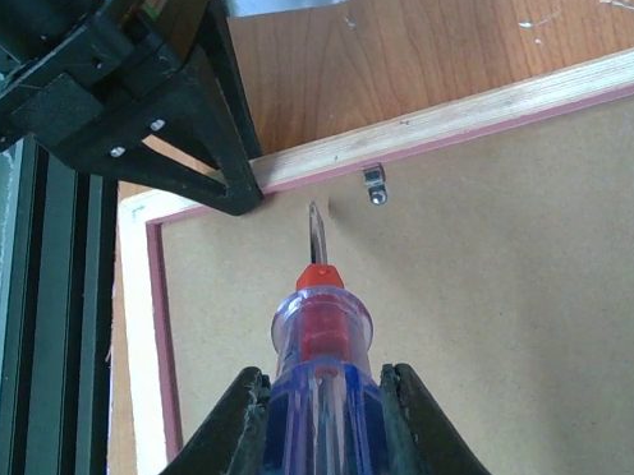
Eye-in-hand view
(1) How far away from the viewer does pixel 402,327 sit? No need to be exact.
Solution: The distance between the lens and pixel 402,327 is 21 cm.
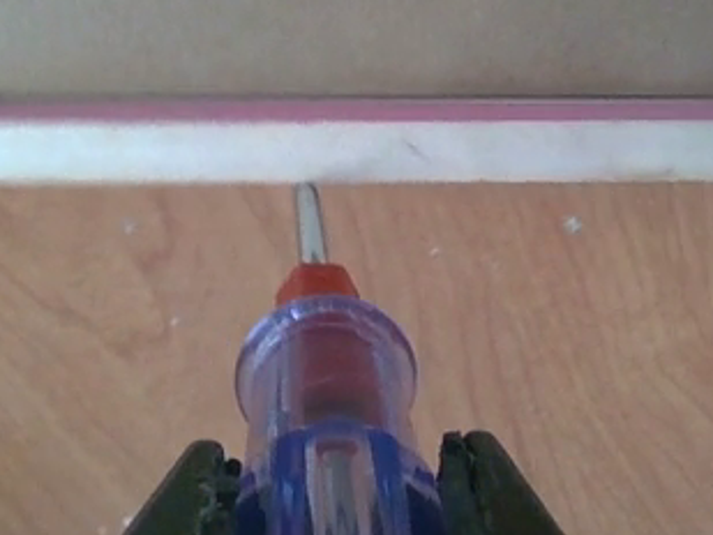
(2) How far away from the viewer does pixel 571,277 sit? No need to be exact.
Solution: The distance between the lens and pixel 571,277 is 24 cm.
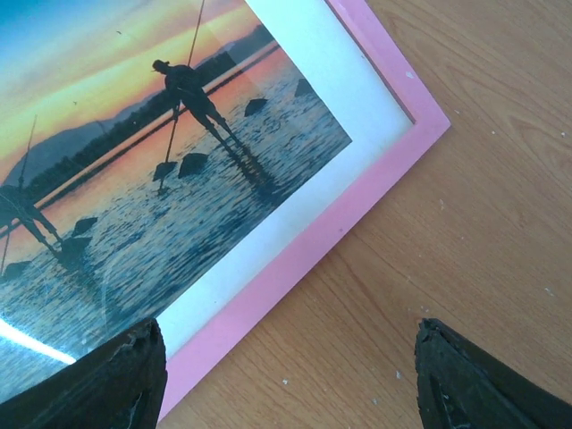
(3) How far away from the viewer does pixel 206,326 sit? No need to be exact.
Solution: The distance between the lens and pixel 206,326 is 22 cm.
